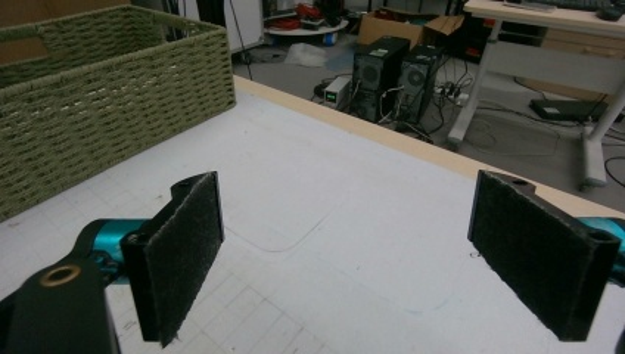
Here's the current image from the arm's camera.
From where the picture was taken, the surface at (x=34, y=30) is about 18.5 inches away.
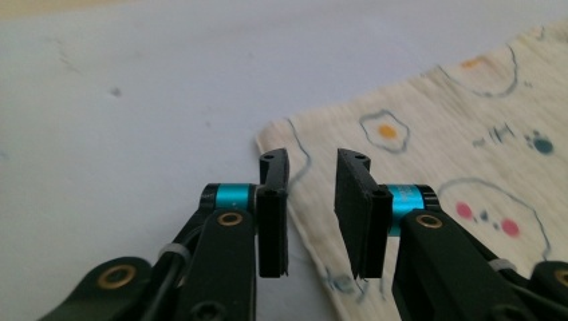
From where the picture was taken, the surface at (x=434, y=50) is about 8.4 inches away.
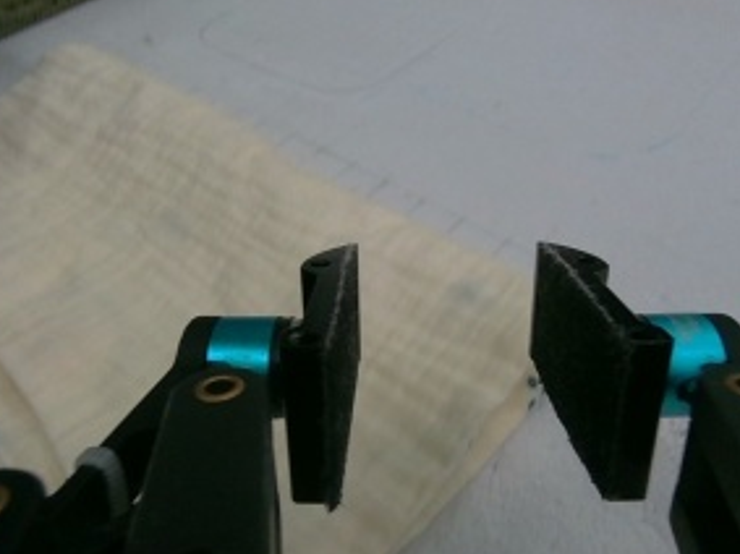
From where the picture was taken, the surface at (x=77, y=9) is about 15.6 inches away.
